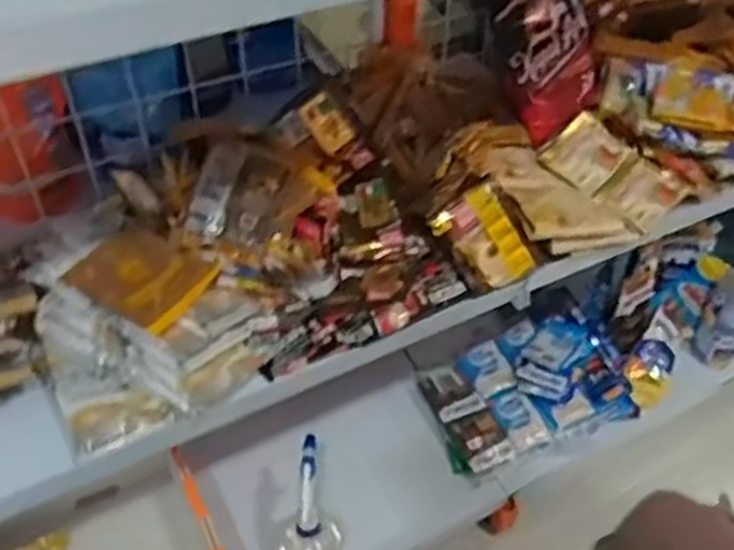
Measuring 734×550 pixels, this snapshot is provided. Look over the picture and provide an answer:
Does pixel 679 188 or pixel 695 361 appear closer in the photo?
pixel 679 188

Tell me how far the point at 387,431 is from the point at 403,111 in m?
0.59

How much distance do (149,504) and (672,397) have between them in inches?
30.84

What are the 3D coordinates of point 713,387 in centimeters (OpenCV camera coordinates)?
(54.5, 17.7, 122.8)

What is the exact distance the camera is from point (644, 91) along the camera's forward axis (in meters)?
1.01

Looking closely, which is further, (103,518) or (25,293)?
(103,518)

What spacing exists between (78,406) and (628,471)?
32.20 inches

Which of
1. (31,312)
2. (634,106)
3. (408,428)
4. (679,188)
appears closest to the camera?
(31,312)

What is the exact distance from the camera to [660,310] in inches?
48.67

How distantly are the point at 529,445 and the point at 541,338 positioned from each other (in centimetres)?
16.6

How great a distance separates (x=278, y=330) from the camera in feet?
2.65

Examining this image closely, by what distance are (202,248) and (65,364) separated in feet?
0.55

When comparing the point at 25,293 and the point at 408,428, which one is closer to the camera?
the point at 25,293

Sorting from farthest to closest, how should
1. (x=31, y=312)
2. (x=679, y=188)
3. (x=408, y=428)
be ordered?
(x=408, y=428), (x=679, y=188), (x=31, y=312)

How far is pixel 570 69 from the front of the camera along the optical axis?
0.98 metres

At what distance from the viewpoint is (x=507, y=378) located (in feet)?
4.06

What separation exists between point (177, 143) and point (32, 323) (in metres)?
0.23

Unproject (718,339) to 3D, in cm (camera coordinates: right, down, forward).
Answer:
(55.2, 10.2, 122.5)

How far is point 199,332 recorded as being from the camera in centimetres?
74.9

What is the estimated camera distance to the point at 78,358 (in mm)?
774

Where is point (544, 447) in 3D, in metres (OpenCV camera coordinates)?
(0.261, 0.254, 1.164)

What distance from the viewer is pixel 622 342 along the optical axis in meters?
1.22

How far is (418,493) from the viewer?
1301mm
